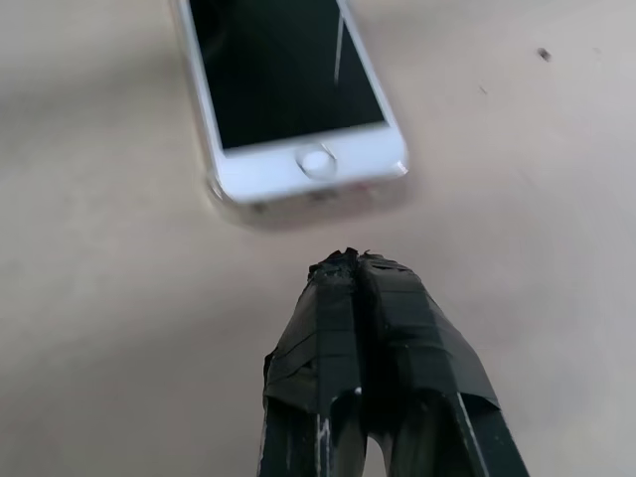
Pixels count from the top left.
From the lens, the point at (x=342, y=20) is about 0.143 m away.
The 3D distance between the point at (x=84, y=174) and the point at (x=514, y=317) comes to 0.137 m.
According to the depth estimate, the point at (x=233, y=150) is 0.118 m from the camera.
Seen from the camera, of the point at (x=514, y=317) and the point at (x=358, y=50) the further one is the point at (x=358, y=50).
